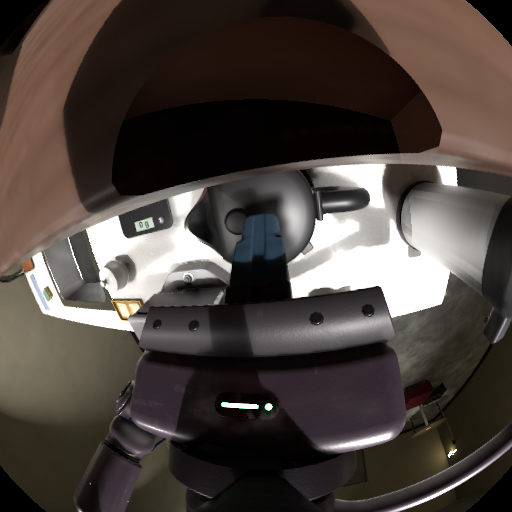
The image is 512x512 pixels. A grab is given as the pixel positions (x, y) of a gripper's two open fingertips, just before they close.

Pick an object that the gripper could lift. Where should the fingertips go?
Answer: [[102, 265], [118, 292]]

